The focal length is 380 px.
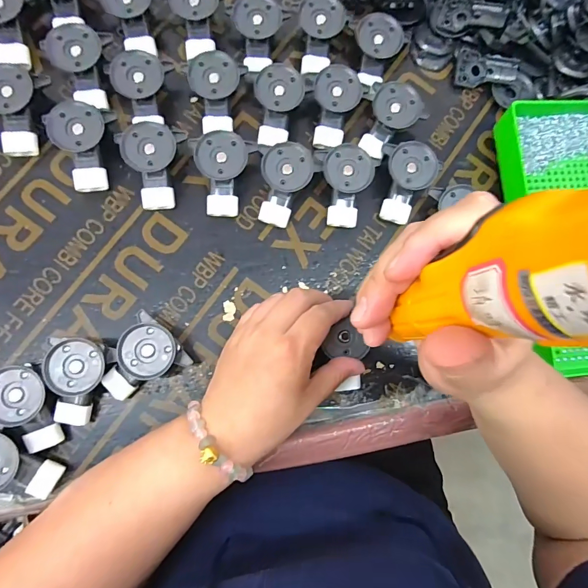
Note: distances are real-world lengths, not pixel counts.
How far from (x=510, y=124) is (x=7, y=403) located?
0.47 meters

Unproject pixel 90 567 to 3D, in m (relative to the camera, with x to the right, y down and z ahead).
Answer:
(-0.129, 0.176, 0.237)

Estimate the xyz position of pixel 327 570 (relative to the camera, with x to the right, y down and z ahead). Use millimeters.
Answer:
(20, 166, 217)

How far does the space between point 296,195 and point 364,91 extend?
11.7 cm

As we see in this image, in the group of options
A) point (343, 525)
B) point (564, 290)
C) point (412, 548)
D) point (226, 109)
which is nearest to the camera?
point (564, 290)

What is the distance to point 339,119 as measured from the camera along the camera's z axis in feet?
1.17

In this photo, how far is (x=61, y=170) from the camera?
34.6cm

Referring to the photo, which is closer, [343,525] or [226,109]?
[343,525]

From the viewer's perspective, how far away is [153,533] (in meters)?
0.25

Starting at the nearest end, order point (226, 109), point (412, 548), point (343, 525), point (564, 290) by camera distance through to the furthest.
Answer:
point (564, 290), point (412, 548), point (343, 525), point (226, 109)

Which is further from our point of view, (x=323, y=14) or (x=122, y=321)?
(x=323, y=14)

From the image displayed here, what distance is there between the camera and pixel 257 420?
0.25 m

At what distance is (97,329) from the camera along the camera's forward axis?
1.062 ft

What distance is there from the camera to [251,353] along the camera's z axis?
258 millimetres

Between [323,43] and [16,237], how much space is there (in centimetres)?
32.4

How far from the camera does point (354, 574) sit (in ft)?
0.69

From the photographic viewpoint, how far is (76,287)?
0.33 meters

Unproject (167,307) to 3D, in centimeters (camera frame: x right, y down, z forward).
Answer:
(-10.8, 1.3, 33.2)

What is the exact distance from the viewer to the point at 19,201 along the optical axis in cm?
33.9

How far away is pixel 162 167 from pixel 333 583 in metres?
0.33

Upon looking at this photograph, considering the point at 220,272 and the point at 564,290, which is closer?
the point at 564,290

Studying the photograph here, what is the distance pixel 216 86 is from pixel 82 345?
244 millimetres

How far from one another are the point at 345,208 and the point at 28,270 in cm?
27.5
